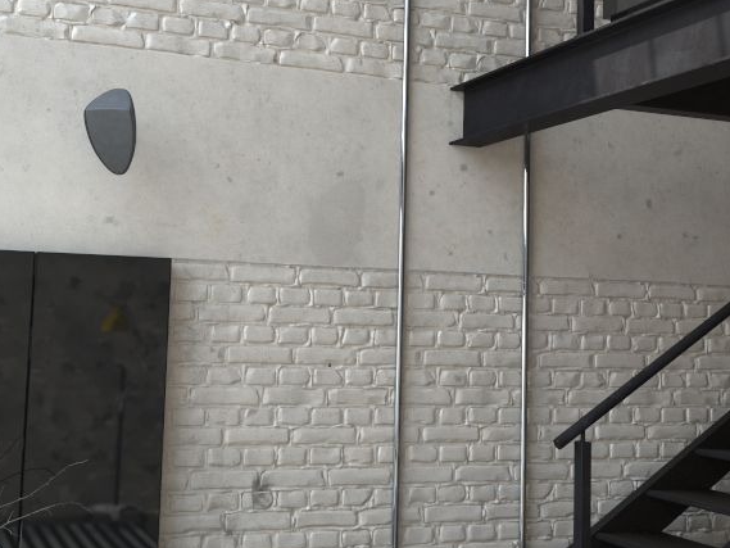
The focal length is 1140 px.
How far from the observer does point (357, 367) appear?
454 cm

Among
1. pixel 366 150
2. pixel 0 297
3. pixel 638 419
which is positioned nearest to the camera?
pixel 0 297

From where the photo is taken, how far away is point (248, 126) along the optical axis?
438 centimetres

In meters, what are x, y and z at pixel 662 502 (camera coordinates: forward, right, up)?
(4.78, 1.24, -0.94)

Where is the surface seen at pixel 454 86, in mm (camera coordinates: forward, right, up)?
(4679, 374, 779)

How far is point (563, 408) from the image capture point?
4886mm

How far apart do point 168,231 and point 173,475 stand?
90 centimetres

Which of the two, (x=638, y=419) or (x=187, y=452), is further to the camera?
(x=638, y=419)

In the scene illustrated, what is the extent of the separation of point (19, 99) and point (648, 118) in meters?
2.73

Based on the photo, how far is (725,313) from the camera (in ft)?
13.4

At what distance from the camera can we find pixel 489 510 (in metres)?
4.73

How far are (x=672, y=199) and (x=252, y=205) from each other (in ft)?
6.50

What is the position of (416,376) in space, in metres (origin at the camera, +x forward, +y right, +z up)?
(4.63, 0.21, -0.41)

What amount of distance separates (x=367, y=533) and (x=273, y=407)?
2.07ft

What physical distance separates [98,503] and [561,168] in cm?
236

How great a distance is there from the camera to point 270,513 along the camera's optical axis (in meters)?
4.38

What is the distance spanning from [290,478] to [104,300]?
1000 mm

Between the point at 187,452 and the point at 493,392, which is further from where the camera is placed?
the point at 493,392

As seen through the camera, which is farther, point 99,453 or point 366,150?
point 366,150

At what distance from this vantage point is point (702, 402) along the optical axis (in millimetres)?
5157

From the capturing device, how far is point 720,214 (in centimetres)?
523

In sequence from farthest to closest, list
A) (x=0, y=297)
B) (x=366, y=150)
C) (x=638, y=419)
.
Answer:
1. (x=638, y=419)
2. (x=366, y=150)
3. (x=0, y=297)

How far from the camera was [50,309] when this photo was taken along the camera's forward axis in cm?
400
